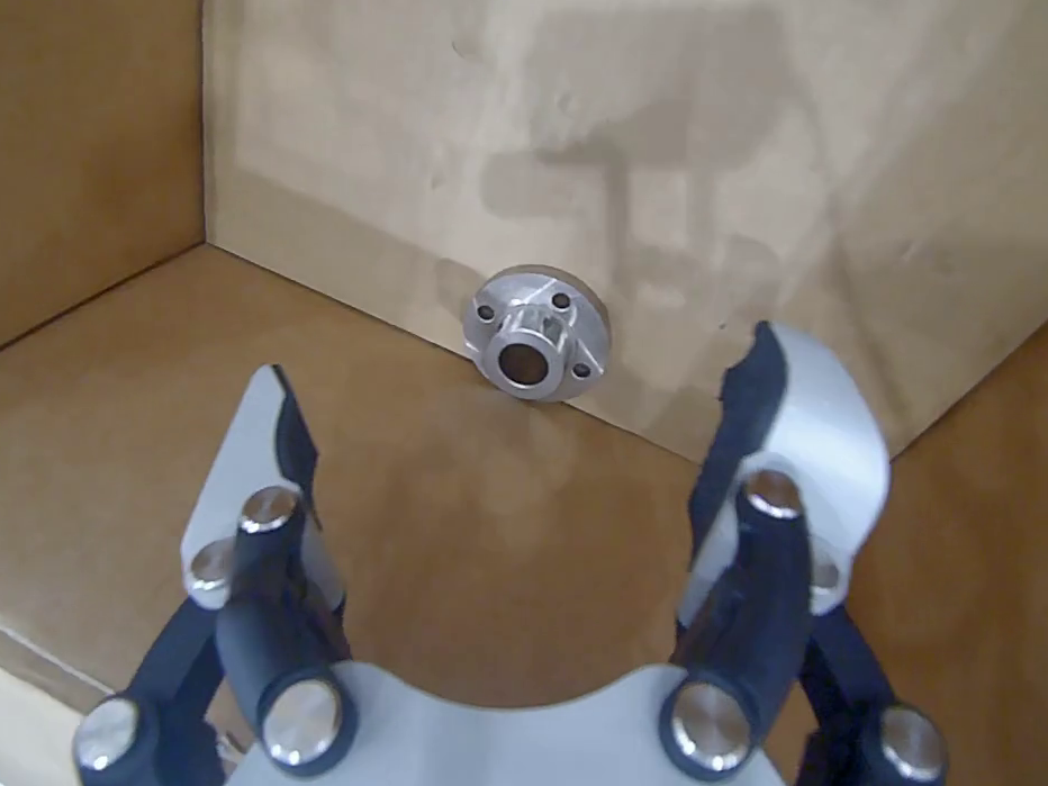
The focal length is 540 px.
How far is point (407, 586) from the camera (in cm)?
15.9
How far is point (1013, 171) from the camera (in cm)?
13.6
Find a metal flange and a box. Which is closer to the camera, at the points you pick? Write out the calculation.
Metal flange: at (532, 335), depth ≈ 19.1 cm
Box: at (615, 3), depth ≈ 14.3 cm
Comparison: 14.3 < 19.1
Answer: box
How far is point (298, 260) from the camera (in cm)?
22.0
